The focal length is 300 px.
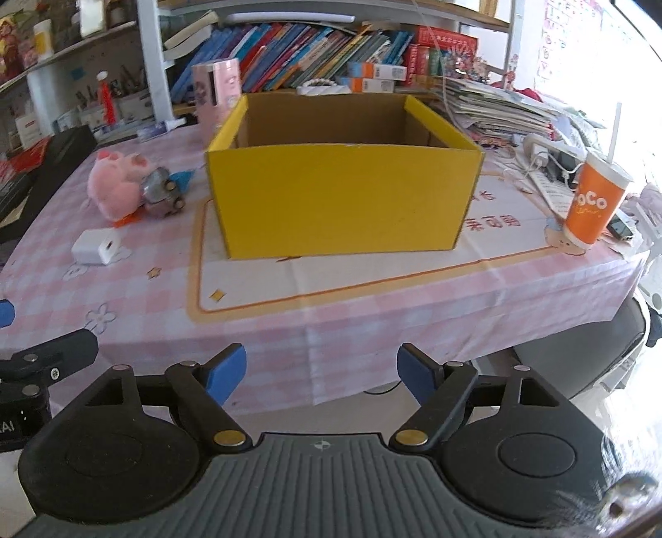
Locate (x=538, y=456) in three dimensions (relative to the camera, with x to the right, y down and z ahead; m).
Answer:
(0.045, 0.037, 0.043)

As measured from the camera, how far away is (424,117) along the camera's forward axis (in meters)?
0.34

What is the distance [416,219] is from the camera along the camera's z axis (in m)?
0.28

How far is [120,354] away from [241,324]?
0.409 feet

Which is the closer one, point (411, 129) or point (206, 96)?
point (411, 129)

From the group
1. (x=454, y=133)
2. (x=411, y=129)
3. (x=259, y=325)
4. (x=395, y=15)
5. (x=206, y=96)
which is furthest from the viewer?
(x=395, y=15)

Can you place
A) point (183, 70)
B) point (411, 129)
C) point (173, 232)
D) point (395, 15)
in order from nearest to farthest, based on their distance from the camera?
point (173, 232), point (411, 129), point (183, 70), point (395, 15)

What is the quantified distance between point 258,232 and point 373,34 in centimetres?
70.9

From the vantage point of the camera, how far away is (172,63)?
56.8 centimetres

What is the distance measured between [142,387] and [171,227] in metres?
0.32

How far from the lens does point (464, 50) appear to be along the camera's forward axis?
665 mm

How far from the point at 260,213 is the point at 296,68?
618 millimetres

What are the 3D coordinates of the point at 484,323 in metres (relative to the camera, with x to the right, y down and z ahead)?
(0.195, 0.057, 0.324)

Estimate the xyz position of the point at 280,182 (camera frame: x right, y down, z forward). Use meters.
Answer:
(-0.032, -0.076, 0.247)

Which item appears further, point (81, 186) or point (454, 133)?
point (81, 186)

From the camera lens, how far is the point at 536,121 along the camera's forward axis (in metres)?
0.53

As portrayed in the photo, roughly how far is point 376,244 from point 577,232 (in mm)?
321

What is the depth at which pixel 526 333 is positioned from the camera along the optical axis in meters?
0.38

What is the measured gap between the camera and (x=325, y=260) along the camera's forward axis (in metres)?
0.30

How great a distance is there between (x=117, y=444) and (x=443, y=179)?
28.5cm

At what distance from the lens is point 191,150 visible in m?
0.51

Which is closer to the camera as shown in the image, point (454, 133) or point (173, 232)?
point (454, 133)

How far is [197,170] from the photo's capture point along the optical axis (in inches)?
17.76
